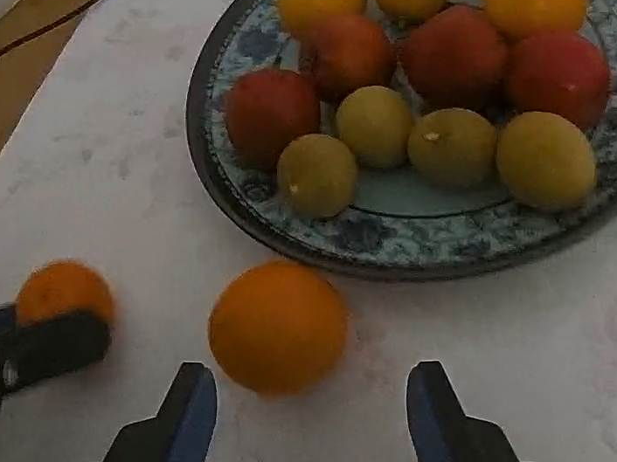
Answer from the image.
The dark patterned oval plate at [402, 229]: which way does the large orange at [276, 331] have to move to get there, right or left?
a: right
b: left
a
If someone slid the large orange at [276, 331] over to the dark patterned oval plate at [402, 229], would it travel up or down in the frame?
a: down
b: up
b
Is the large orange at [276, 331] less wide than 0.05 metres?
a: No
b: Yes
b
